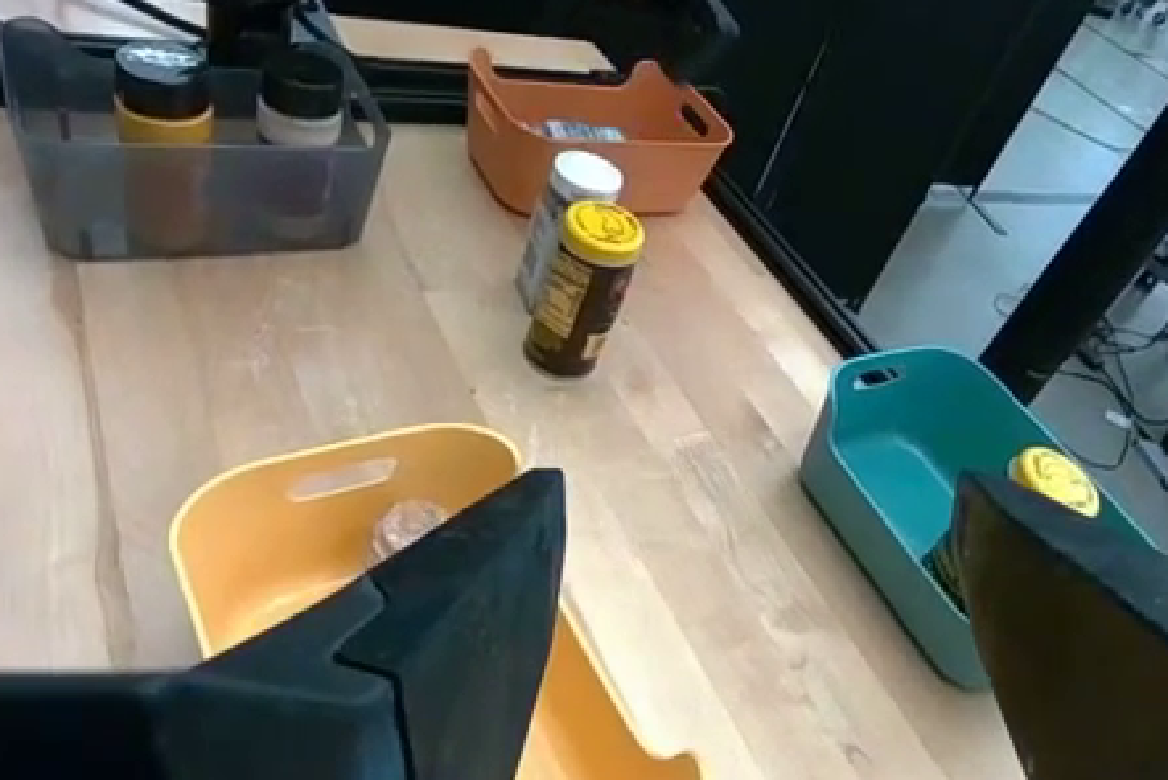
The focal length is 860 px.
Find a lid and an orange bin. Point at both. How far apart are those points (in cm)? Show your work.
Lid: pixel (159, 67), depth ≈ 45.4 cm
Orange bin: pixel (519, 167), depth ≈ 63.1 cm
Offset in the image plane ≈ 16.1 cm
Depth offset = 63.1 − 45.4 = 17.7 cm
Total distance = √(offset in the image plane² + depth offset²) = √(16.1² + 17.7²) = 23.9 cm
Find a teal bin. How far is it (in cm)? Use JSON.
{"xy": [923, 424], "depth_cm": 59.9}
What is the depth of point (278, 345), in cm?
48.9
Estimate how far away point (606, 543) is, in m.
0.467
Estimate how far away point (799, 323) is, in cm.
68.9
